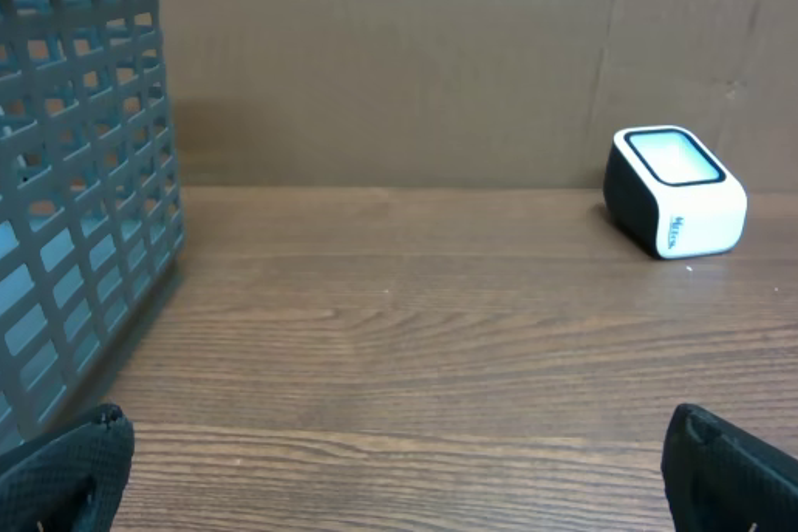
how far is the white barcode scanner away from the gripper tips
43.5 centimetres.
